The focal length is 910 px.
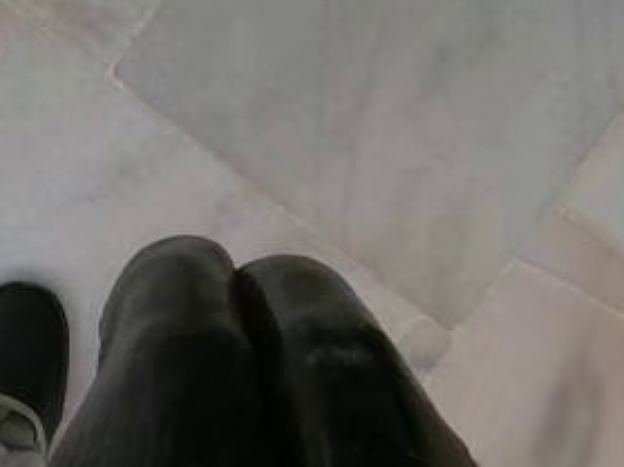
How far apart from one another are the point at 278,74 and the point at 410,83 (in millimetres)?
101

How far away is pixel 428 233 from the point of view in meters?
0.694

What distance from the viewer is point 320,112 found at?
668 millimetres

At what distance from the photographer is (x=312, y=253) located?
26.37 inches

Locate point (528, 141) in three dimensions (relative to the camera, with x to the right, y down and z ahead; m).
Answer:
(0.160, -0.070, 0.711)

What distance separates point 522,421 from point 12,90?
456 millimetres

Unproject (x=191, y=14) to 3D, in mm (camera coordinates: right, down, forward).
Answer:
(-88, -158, 639)

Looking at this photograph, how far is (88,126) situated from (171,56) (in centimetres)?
7.8

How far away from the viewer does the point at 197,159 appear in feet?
2.113

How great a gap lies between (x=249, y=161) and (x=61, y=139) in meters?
0.137

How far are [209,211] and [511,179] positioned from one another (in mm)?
233

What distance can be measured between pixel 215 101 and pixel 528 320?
29.2cm

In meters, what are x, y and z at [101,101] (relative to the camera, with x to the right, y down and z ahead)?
(-0.151, -0.094, 0.624)

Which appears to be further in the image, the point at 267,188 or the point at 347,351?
the point at 267,188

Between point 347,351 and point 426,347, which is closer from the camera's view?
point 347,351

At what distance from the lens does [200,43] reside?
64.1 centimetres

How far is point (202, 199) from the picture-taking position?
0.646m

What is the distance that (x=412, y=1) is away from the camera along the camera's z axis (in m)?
0.683

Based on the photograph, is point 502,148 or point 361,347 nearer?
point 361,347

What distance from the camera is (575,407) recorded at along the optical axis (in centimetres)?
72.9

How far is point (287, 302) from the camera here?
8.0 centimetres
